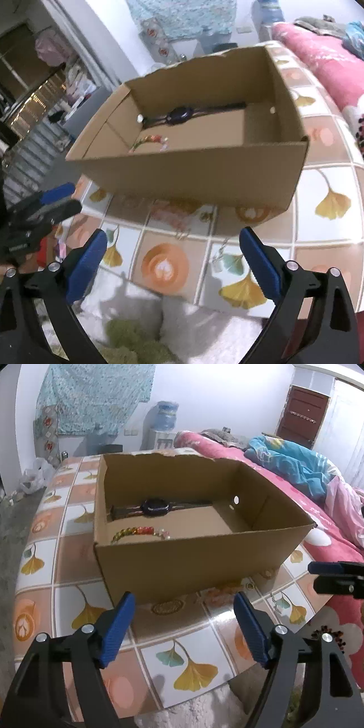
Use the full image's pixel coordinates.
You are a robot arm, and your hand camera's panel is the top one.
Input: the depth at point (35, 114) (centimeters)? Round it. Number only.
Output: 168
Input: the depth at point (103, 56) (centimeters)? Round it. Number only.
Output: 135
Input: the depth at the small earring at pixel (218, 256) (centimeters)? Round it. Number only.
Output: 18
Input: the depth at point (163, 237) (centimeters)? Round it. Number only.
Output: 22
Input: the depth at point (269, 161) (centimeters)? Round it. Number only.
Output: 11
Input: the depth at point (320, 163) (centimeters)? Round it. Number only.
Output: 17
